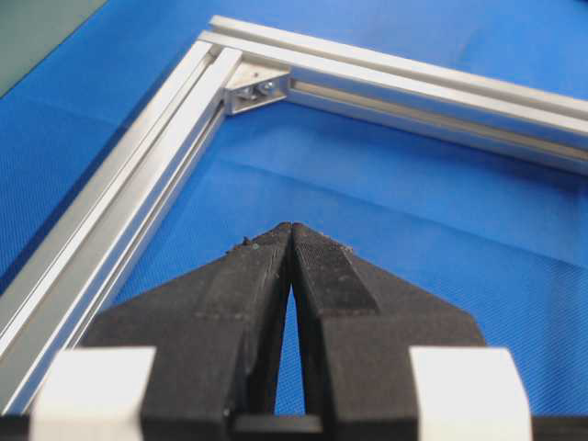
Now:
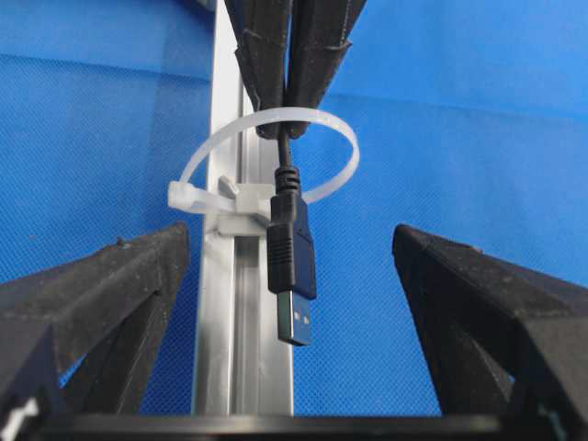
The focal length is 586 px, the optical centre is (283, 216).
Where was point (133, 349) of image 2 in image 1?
on the gripper
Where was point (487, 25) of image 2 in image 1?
out of view
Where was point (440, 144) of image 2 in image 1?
out of view
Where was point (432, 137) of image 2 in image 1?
out of view
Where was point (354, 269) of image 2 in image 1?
out of view
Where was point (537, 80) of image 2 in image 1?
out of view
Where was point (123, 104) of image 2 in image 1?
[572, 298]
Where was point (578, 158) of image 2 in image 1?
out of view
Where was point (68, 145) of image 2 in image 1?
[530, 330]
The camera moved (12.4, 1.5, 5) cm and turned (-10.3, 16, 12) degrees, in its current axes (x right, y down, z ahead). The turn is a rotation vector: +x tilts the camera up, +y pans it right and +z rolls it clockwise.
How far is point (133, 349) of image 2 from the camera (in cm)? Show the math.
Same point in image 1: it moves with the camera, so can't triangulate
Depth by eye ≈ 12.2 cm
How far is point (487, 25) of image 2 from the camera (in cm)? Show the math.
Same point in image 1: out of view, so can't triangulate
Depth by eye ≈ 32.2 cm
